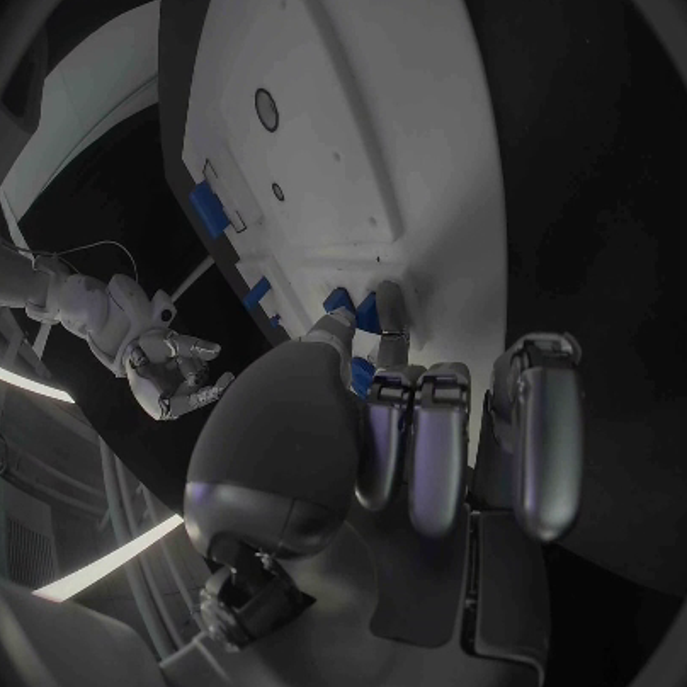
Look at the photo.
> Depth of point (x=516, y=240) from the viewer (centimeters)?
7.7 cm
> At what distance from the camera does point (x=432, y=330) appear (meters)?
0.142 m
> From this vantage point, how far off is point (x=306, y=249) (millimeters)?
188 mm
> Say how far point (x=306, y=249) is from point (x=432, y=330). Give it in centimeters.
11.5 cm
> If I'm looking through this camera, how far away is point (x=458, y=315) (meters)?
0.118 m
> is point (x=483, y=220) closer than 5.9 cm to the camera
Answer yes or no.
No
